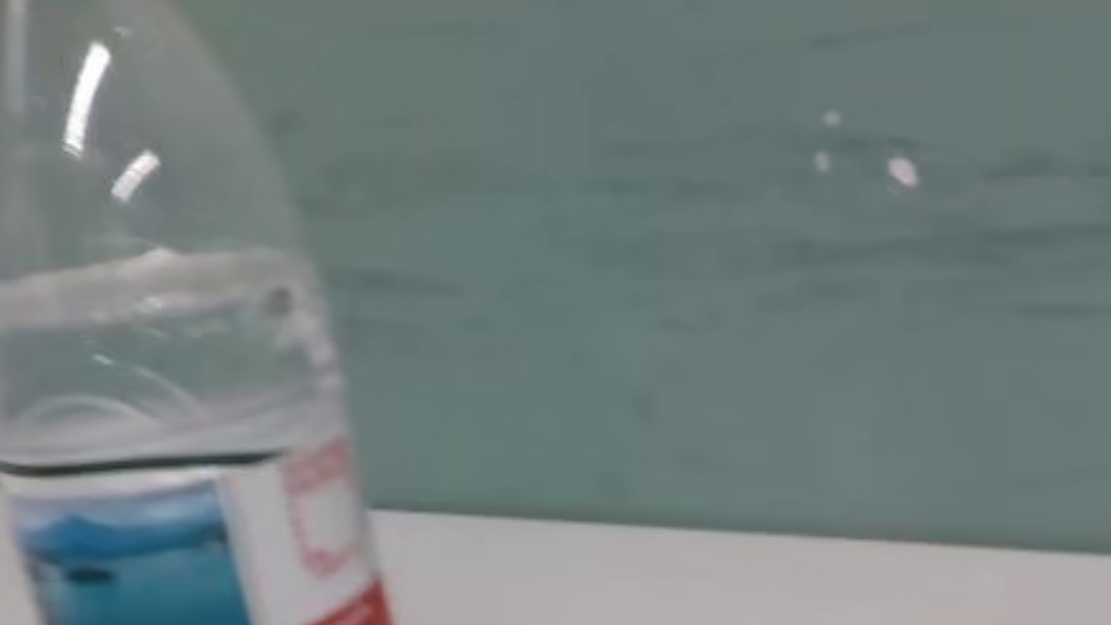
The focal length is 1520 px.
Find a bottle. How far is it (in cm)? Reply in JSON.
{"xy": [147, 344], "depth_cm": 24.6}
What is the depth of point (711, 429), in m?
0.55
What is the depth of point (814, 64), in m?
0.48
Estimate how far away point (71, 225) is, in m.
0.25
